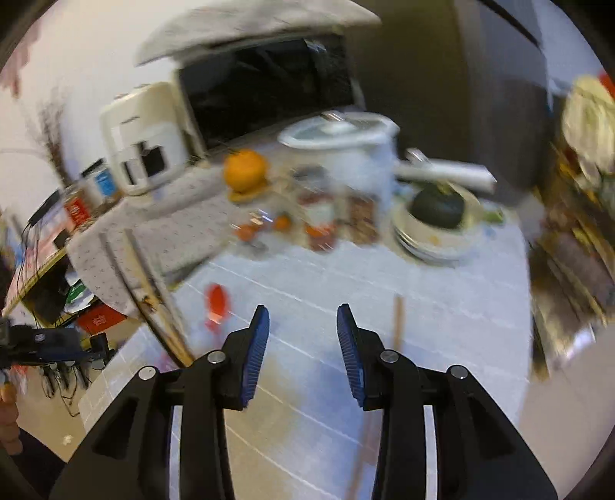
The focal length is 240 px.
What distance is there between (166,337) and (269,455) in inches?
7.22

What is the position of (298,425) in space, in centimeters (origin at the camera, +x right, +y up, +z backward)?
(-0.7, -20.2, -22.6)

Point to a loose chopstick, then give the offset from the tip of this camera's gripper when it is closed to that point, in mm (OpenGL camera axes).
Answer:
(399, 319), offset (132, -54, -174)

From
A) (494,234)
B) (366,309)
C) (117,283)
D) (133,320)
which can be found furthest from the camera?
(133,320)

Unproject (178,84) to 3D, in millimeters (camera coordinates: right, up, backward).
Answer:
(-286, 391, -380)

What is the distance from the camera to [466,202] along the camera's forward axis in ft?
1.02

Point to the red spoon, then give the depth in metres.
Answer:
[216,303], 0.211 metres

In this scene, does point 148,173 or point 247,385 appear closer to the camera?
point 247,385

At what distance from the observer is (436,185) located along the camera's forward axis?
330 millimetres

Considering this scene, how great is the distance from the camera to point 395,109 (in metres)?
0.64

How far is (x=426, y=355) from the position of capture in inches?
9.97

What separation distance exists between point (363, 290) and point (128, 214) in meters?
0.64

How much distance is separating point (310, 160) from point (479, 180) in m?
0.33

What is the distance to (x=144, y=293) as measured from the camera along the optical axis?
0.64 m

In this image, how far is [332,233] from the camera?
0.41 m

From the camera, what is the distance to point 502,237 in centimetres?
34.7

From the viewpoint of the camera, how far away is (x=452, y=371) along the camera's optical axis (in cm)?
6.3

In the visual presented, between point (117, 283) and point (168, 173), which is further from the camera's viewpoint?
point (117, 283)

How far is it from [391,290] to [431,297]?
0.211 ft

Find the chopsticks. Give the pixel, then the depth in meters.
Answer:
(153, 303), 0.218 meters
